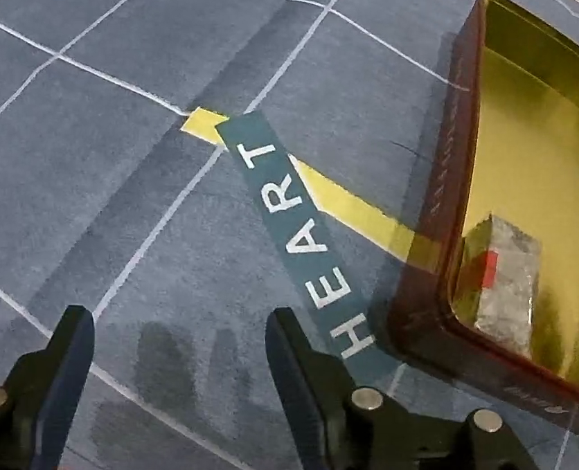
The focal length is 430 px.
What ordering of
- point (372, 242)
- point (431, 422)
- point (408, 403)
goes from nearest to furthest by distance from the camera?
point (431, 422) → point (408, 403) → point (372, 242)

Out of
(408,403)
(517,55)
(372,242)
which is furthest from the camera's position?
(517,55)

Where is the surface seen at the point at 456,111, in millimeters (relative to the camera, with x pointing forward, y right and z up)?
(212, 94, 63)

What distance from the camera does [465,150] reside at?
0.18 metres

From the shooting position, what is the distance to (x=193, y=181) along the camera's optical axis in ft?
0.64

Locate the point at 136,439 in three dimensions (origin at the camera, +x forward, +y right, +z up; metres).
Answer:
(0.148, -0.056, -0.083)

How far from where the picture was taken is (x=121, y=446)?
0.15 meters

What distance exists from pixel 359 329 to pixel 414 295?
0.03 metres

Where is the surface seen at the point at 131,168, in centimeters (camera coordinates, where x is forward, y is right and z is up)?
(19.1, -7.5, 3.2)

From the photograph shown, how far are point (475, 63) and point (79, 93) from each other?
0.22 m

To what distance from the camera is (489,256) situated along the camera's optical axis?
179 mm

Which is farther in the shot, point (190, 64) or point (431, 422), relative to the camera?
point (190, 64)

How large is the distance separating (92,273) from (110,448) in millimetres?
77

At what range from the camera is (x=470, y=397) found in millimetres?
183

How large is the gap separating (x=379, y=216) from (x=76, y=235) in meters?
0.14

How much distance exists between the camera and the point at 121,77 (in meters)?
0.21

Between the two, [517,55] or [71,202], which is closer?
[71,202]

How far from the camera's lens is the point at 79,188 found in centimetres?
18.3

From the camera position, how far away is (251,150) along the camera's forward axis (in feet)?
0.68

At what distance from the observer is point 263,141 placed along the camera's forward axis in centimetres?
20.9

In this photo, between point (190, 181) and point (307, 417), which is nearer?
point (307, 417)

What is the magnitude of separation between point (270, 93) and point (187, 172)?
2.63 inches

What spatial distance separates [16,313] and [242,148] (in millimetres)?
132
